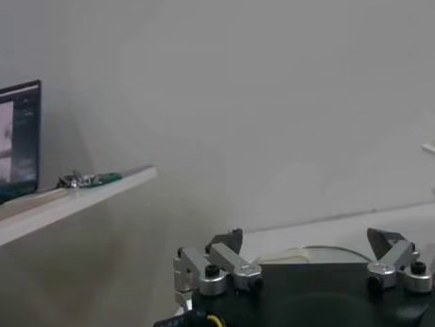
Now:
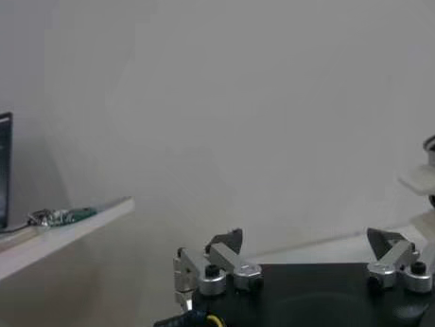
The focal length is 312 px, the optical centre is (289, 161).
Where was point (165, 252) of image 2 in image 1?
[186, 223]
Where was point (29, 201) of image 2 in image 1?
[57, 164]
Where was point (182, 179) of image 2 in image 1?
[202, 151]
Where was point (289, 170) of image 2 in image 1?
[308, 144]
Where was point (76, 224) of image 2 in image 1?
[102, 186]
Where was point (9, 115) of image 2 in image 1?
[39, 82]
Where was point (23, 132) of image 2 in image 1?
[51, 100]
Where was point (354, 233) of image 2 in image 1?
[371, 210]
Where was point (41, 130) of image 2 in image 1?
[67, 99]
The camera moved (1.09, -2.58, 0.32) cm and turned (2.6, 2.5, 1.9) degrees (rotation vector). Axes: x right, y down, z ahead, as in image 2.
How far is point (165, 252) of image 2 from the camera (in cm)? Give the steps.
Same point in image 1: (186, 223)
Lens distortion: small
Corrected for the turn = (186, 223) rotated by (-2.6, -2.5, -1.9) degrees = (172, 243)
Disparity in y = 243 - 252 = -9 px, too small to triangulate
Depth by eye ~ 75.6 cm
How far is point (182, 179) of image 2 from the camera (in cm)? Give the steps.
Same point in image 1: (202, 151)
Lens distortion: small
Corrected for the turn = (202, 151) rotated by (-2.6, -2.5, -1.9) degrees = (187, 168)
Disparity in y = 168 - 179 = -11 px
Pixels from centre = 168 - 161 = 7 px
Depth = (focal length * move down - pixels from centre * move ahead) / disparity = (312 * (-2.58) - 7 * 0.32) / (-11) = (-804.96 - 2.24) / (-11) = -807.2 / (-11) = 73.4 cm
